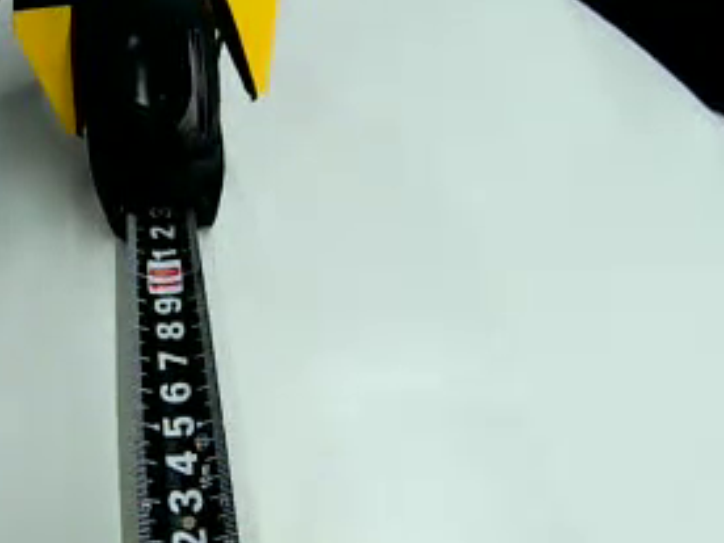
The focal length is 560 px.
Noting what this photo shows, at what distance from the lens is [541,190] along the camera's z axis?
9.88 inches

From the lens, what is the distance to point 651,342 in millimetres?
206

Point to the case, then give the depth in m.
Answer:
[150,85], 0.156 m

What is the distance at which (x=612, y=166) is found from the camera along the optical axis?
0.942 feet

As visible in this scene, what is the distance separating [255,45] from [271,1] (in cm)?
1.8

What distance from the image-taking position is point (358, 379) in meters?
0.16

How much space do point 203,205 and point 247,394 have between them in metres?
0.07

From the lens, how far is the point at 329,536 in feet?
0.43

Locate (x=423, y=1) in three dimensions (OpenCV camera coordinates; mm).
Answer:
(58, -202, 387)

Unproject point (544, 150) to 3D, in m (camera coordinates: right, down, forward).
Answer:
(0.098, -0.062, 0.276)

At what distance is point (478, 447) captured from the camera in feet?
0.52

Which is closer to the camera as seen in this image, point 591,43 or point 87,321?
point 87,321

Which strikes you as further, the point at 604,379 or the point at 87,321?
the point at 604,379

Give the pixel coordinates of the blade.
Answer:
(171, 428)

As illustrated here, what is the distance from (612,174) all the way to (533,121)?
2.04 inches

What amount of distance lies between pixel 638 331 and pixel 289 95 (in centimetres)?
18.8

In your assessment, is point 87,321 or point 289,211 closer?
point 87,321

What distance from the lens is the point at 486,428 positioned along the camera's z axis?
0.536ft

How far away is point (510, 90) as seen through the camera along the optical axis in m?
0.31
